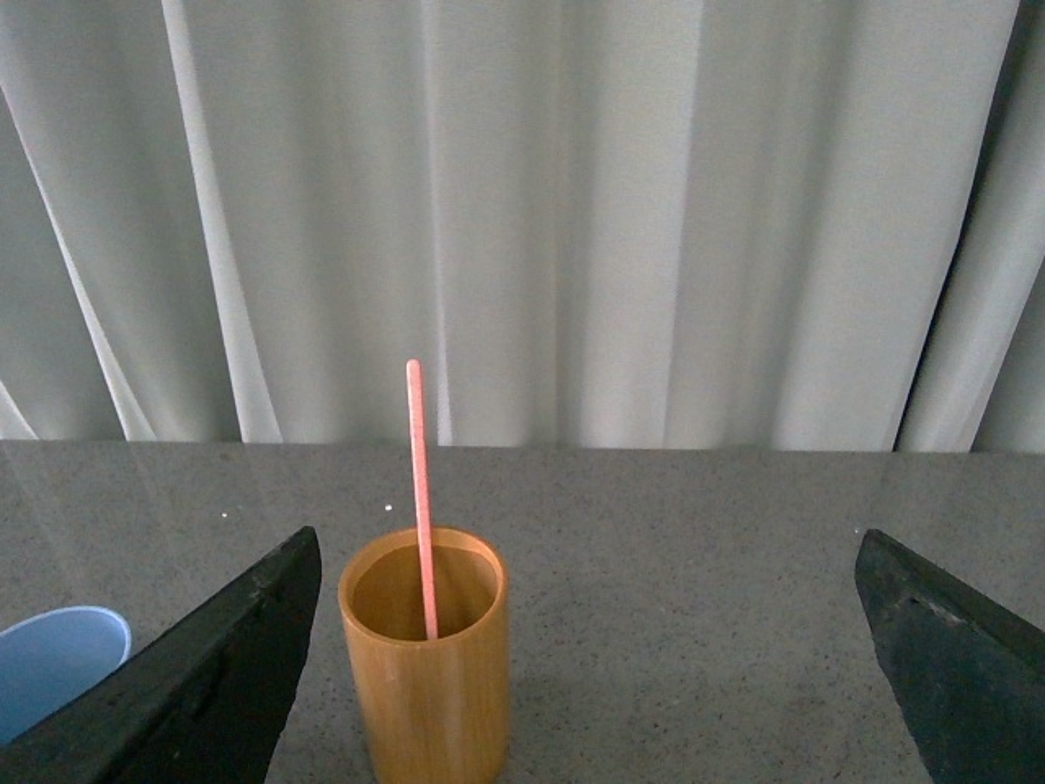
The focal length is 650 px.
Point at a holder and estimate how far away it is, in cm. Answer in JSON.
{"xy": [422, 688], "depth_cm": 29.0}
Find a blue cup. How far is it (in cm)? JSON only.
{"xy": [49, 655], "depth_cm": 32.4}
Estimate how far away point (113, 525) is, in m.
0.55
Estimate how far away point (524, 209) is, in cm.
53.1
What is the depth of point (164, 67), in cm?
50.9
